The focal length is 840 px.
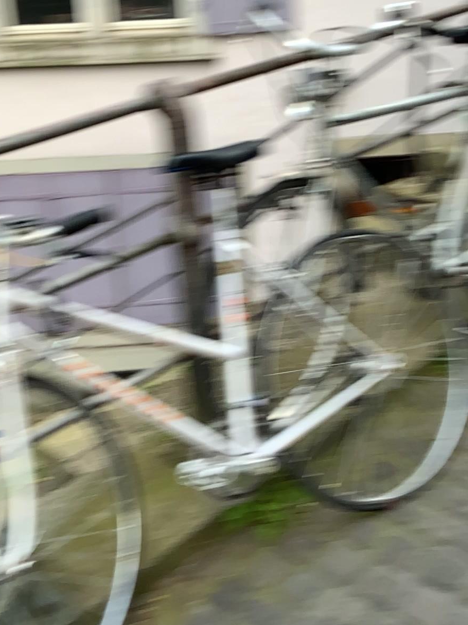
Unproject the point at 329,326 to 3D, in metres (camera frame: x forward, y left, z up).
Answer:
(2.00, -0.22, -0.03)

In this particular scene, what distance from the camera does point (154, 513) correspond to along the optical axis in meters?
2.01

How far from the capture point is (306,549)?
1.97 m

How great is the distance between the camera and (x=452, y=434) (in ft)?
7.53

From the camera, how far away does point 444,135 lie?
2.50 meters

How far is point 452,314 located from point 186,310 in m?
1.18

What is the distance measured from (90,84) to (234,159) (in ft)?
1.17

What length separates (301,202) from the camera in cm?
216

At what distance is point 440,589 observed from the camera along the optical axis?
1.84 metres

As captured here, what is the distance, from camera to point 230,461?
182 centimetres

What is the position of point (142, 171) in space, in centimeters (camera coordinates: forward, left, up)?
(158, 17, 27)

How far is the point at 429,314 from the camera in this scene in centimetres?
282

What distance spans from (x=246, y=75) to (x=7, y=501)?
1.07m

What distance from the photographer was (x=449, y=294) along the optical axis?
2.85 meters

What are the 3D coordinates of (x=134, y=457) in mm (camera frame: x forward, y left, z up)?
(2206, 256, -373)

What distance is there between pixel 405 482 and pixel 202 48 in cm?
116

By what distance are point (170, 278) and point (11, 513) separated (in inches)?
25.2
